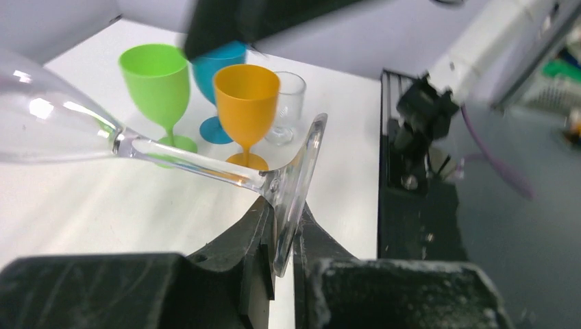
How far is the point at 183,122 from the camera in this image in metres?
0.547

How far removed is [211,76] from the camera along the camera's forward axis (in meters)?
0.417

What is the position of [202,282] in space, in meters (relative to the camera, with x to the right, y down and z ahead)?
(-0.012, 0.015, 0.038)

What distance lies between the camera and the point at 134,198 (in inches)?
16.75

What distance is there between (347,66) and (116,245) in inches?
25.84

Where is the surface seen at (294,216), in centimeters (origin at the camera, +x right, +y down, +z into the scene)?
(0.0, 1.8, 10.7)

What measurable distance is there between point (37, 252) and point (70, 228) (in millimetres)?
41

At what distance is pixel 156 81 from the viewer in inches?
13.88

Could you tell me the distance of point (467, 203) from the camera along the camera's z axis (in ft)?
1.665

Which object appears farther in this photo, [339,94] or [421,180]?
[339,94]

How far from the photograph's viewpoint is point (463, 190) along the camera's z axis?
52.7 cm

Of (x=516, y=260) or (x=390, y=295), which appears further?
(x=516, y=260)

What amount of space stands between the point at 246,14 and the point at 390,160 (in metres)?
0.463

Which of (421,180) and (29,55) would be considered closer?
(421,180)

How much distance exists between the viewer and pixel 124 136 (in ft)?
0.410

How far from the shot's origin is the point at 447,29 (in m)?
0.671

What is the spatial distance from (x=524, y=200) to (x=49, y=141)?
0.674 m

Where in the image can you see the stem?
[185,159]
